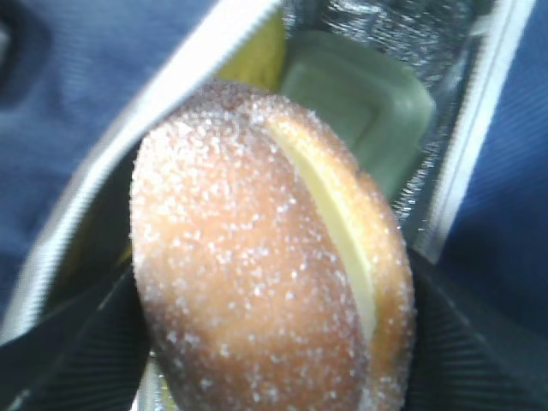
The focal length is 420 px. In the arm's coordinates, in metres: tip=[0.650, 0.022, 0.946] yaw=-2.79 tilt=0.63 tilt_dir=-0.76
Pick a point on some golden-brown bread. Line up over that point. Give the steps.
Golden-brown bread: at (265, 318)
Where the gripper would land: (272, 278)
Offset right in the image ≈ 0.012 m
Offset up in the image ≈ -0.003 m
Image right, in the arm's axes = (cos(yaw), sin(yaw)) = (cos(-2.79), sin(-2.79)) = (-0.939, -0.344)
Image up, in the arm's axes = (-sin(yaw), cos(yaw)) = (0.344, -0.939)
Move = offset right × image right + offset up × image up = 0.012 × (-0.939, -0.344) + (-0.003) × (0.344, -0.939) = (-0.012, -0.001) m
Goal = tip + move = (0.650, 0.022) + (-0.012, -0.001) = (0.638, 0.021) m
Distance to move = √((-0.012)² + (-0.001)²) = 0.012 m
Lined up already (within 0.02 m)? 0.012 < 0.02, so yes
